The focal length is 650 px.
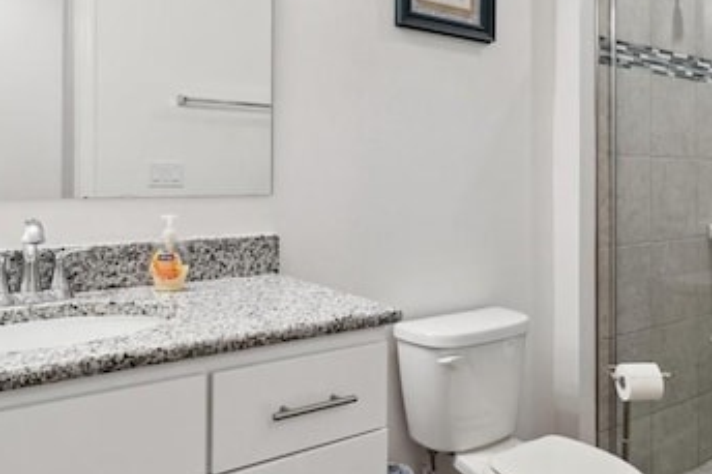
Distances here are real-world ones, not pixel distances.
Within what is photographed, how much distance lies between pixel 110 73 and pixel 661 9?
1.79m

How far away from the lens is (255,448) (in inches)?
42.3

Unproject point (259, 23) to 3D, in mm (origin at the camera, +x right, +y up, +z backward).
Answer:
(-231, 524, -1568)

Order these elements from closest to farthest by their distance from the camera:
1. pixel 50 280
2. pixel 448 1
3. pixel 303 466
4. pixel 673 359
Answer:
pixel 303 466
pixel 50 280
pixel 448 1
pixel 673 359

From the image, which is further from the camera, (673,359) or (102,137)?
(673,359)

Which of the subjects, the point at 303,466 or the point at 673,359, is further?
the point at 673,359

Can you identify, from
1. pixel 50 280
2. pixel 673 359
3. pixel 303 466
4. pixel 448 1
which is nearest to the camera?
pixel 303 466

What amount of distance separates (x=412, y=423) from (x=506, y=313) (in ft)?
1.36

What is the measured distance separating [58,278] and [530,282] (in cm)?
144

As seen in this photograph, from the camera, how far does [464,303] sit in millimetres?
1996

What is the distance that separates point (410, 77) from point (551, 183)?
67cm

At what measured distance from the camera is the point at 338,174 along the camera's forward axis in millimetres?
1731

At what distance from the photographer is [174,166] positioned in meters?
1.51

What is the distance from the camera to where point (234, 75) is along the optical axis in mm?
1555

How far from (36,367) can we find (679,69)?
83.2 inches

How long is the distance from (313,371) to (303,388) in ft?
0.10

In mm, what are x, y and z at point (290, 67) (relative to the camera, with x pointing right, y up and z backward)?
(-161, 435, -1634)

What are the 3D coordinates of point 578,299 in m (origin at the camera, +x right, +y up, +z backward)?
(0.74, -0.20, -2.10)

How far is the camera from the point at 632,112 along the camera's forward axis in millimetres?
2125

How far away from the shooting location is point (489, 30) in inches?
76.0

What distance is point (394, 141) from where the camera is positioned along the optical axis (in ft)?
5.94

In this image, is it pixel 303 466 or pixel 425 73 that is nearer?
pixel 303 466

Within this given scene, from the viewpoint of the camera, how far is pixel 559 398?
219cm
